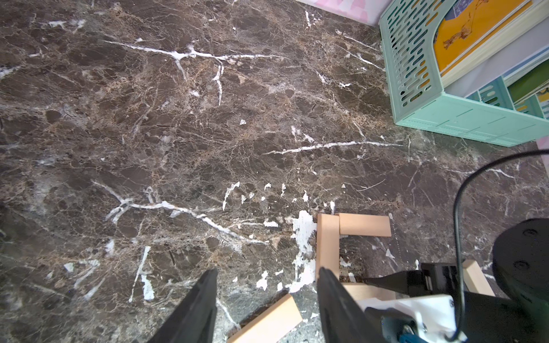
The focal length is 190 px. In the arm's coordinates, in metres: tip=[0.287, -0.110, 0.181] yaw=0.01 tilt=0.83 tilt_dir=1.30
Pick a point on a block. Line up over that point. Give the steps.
Block: at (355, 224)
Spot straight below the gripper: (230, 254)
Gap right in the picture ~ 0.179 m
Gap up in the picture ~ 0.036 m
Picture right, in the arm's axes = (cos(yaw), sin(yaw)) = (cos(0.01), sin(0.01)) = (1.000, 0.010)
Picture up, in the arm's axes = (-sin(yaw), cos(yaw)) = (-0.010, 1.000)
Move = gap right * picture right + gap up * picture up = 0.179 * (1.000, 0.010) + 0.036 * (-0.010, 1.000) = (0.179, 0.038) m
New position = tip + move = (0.287, -0.110) + (0.179, 0.038) = (0.466, -0.072) m
Length of the move = sqrt(0.179**2 + 0.038**2) = 0.183 m
Already lined up (within 0.02 m)? 0.183 >= 0.02, so no
